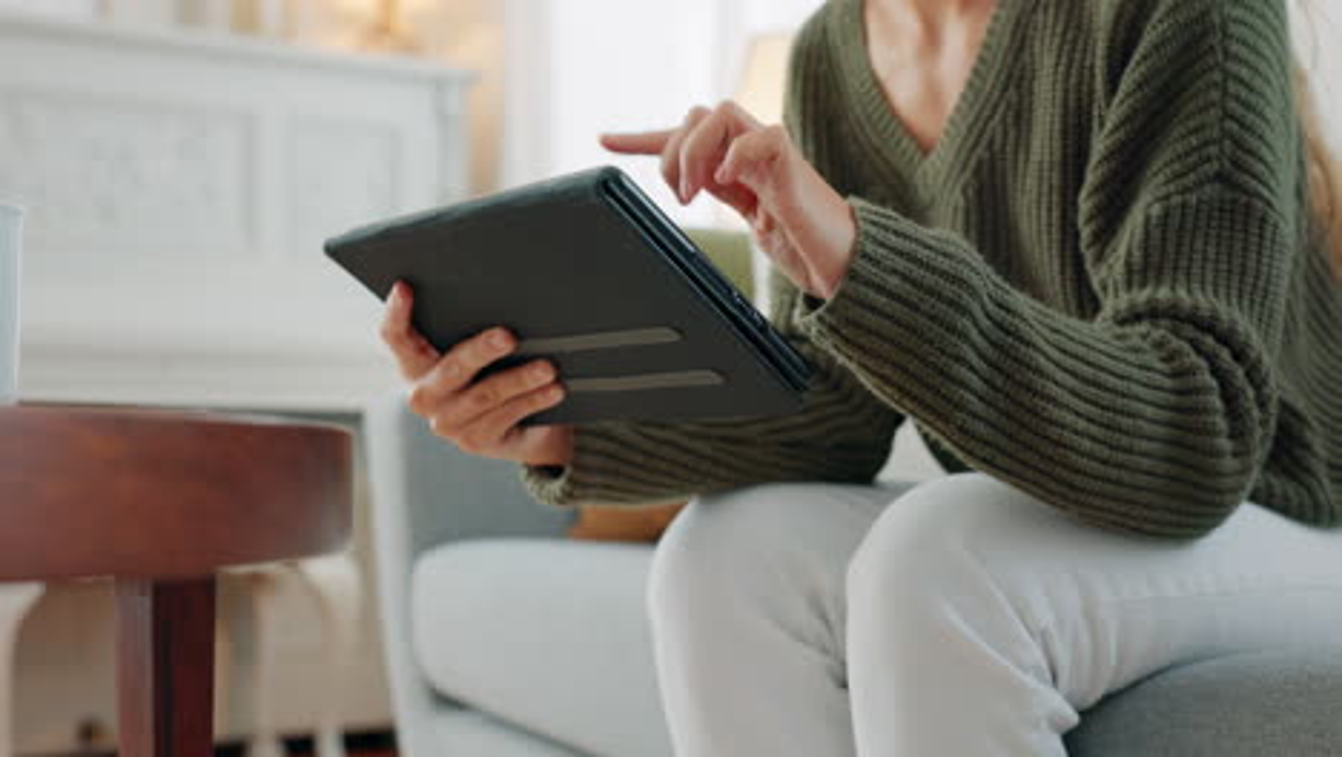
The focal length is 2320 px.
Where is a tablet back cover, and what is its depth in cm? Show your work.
Pixel: (574, 302)
Edges: (334, 239), (798, 400)
Apparent size = sqrt((798 - 334)^2 + (400 - 239)^2) = 491 px
Actual size: about 26.0 cm
Depth = focal length * actual size / apparent size = 2320 * 26.0 / 491 = 122.9 cm
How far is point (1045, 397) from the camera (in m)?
1.167
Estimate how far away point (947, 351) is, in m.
1.142
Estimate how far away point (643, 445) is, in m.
1.420
